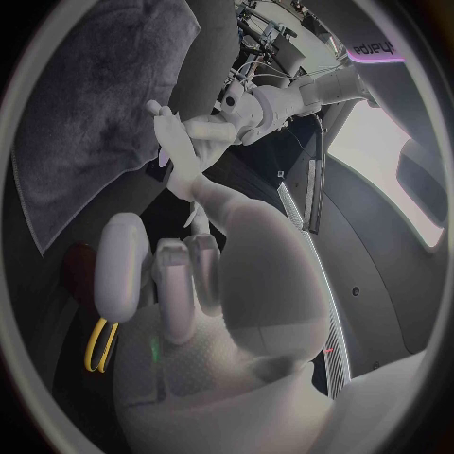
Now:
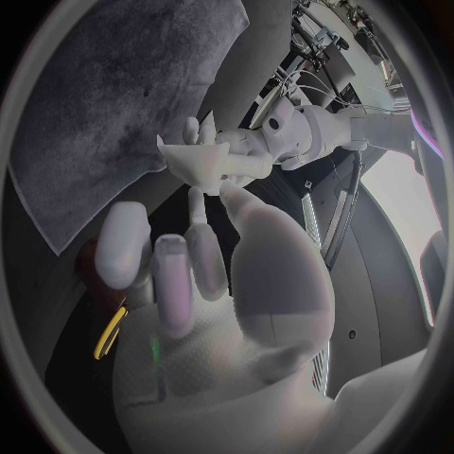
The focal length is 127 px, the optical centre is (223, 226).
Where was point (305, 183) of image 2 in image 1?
[278, 174]
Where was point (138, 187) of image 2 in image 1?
[118, 188]
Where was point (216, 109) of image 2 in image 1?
[181, 110]
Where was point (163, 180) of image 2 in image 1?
[140, 183]
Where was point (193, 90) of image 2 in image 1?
[160, 91]
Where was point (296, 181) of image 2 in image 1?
[268, 174]
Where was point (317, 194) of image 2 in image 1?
[290, 179]
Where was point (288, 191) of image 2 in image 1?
[263, 185]
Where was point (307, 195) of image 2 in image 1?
[282, 184]
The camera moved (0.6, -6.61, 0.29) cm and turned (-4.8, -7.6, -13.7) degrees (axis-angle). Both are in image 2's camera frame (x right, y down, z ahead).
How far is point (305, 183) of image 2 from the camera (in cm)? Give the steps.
Same point in image 1: (278, 174)
Lens distortion: too large to triangulate
Depth ~ 238.5 cm
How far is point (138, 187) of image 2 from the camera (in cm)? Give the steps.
Same point in image 1: (118, 188)
Lens distortion: too large to triangulate
Depth ~ 22.2 cm
